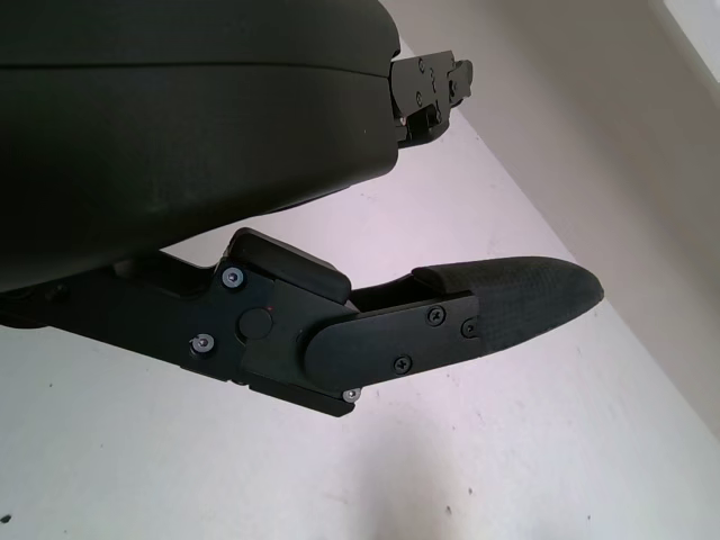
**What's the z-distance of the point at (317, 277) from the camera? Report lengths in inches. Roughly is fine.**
The depth is 3 inches.

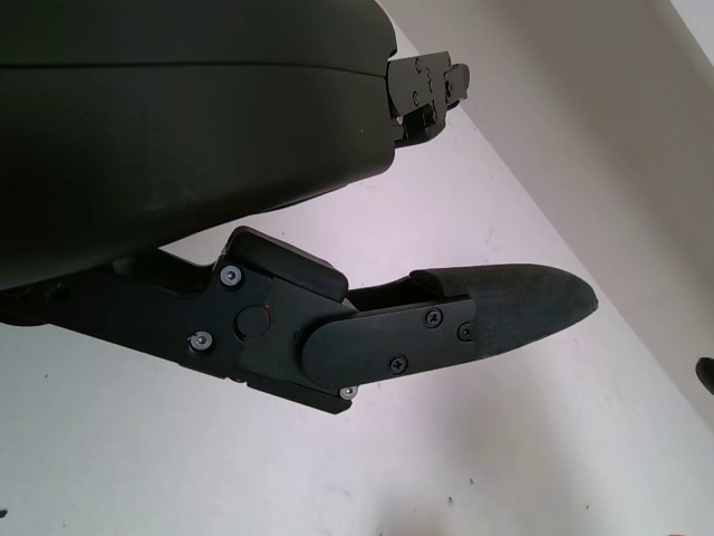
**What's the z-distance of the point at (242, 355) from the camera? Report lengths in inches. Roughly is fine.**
The depth is 3 inches.

